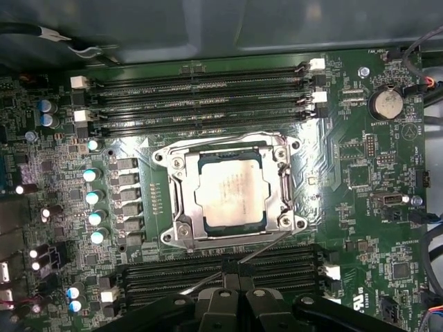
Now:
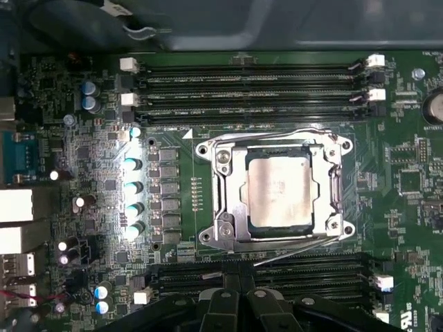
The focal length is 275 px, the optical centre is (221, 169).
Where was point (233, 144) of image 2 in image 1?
[187, 150]
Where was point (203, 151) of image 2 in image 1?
[159, 159]
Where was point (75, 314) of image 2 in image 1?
[52, 312]
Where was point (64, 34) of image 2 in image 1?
[13, 58]
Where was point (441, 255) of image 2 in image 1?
[389, 242]
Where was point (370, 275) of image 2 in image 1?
[320, 265]
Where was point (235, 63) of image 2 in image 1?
[185, 72]
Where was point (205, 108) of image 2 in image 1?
[158, 117]
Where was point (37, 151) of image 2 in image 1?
[4, 167]
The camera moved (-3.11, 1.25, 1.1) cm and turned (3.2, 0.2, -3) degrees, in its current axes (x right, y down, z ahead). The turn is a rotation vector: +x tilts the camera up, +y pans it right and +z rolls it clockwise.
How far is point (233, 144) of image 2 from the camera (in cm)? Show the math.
Same point in image 1: (187, 150)
Lens distortion: small
With the camera's turn undone = (187, 150) rotated by (-3.2, -0.2, 3) degrees = (187, 164)
Parallax in x = 187 - 233 = -46 px
Pixels from centre = 187 - 221 = -34 px
Depth = (focal length * move right - pixels from centre * move ahead) / parallax = (275 * (-3.11) - (-34) * 1.1) / (-46) = (-855.25 - (-37.4)) / (-46) = -817.85 / (-46) = 17.8 cm
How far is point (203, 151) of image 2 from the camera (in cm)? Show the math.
Same point in image 1: (159, 159)
Lens distortion: small
With the camera's turn undone = (159, 159) rotated by (-3.2, -0.2, 3) degrees = (158, 171)
Parallax in x = 158 - 203 = -45 px
Pixels from centre = 158 - 221 = -63 px
Depth = (focal length * move right - pixels from centre * move ahead) / parallax = (275 * (-3.11) - (-63) * 1.1) / (-45) = (-855.25 - (-69.3)) / (-45) = -785.95 / (-45) = 17.5 cm
